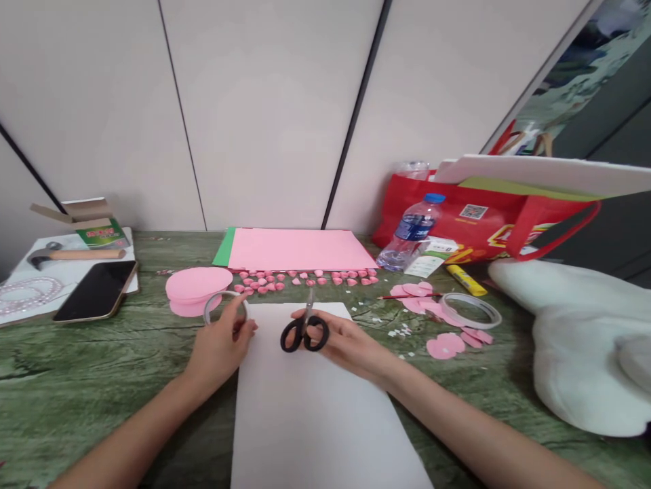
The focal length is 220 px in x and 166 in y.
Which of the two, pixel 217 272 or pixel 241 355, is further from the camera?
pixel 217 272

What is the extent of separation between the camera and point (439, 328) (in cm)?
41.5

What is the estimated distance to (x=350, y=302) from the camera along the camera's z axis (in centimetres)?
42.5

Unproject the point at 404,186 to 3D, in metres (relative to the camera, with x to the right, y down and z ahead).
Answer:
(0.170, -0.176, 0.547)

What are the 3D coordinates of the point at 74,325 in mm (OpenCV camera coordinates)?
(-376, 165, 247)

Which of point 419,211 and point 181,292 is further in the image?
point 419,211

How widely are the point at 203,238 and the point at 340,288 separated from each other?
15.20 inches

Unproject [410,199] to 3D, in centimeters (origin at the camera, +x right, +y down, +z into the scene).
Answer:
(18.3, -13.7, 55.0)

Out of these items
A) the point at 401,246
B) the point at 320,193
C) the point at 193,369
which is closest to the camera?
the point at 193,369

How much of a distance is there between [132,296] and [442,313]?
0.565m

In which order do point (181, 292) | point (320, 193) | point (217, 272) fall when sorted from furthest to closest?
point (320, 193)
point (217, 272)
point (181, 292)

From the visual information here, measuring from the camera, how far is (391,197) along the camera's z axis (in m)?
0.585

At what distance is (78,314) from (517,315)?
77.2cm

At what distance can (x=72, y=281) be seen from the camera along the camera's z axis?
0.298 meters

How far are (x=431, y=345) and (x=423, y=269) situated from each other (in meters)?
0.213

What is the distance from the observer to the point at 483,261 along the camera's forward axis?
0.589m

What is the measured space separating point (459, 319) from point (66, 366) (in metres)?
0.600

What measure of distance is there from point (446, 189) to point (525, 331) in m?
0.366

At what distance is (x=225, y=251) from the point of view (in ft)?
1.565

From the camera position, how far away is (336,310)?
0.390m

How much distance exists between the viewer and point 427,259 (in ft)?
1.694

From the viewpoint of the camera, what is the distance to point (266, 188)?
52.4 cm

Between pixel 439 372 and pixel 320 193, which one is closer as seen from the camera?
pixel 439 372
